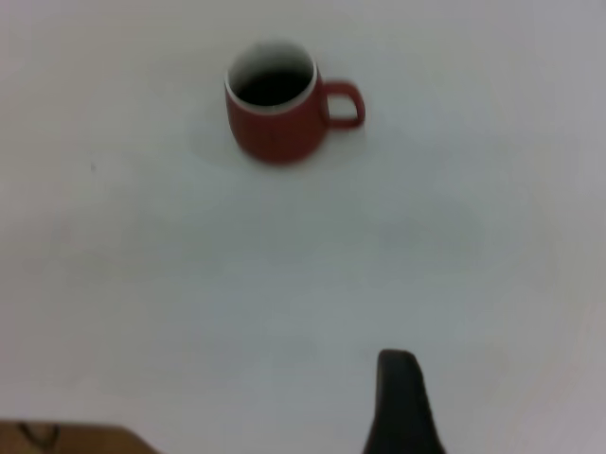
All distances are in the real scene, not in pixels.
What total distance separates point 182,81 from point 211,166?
11.7 centimetres

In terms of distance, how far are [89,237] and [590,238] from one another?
0.46 m

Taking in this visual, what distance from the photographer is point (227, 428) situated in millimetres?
467

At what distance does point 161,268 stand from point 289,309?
0.12 meters

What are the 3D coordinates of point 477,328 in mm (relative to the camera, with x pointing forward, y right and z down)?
(492, 153, 83)

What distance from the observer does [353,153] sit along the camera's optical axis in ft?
1.89

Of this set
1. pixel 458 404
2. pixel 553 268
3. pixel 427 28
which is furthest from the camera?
pixel 427 28

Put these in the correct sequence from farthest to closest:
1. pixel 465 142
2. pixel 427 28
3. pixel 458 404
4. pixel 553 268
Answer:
pixel 427 28
pixel 465 142
pixel 553 268
pixel 458 404

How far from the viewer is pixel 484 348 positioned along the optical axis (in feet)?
1.59

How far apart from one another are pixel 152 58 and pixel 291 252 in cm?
28.6

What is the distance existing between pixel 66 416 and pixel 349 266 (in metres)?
0.27

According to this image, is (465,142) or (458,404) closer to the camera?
(458,404)

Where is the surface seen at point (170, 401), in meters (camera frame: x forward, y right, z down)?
(0.478, -0.105, 0.140)

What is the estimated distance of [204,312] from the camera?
20.07 inches

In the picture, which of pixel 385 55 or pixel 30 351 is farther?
pixel 385 55

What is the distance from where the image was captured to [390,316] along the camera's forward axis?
1.642ft

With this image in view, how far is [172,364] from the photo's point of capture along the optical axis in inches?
19.36

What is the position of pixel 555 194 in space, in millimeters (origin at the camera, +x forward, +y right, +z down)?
(544, 241, -35)

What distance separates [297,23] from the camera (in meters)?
0.66

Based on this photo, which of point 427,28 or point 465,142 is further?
point 427,28

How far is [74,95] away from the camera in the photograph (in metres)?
0.63

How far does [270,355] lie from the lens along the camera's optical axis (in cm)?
49.1

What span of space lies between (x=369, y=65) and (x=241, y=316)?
1.009 ft
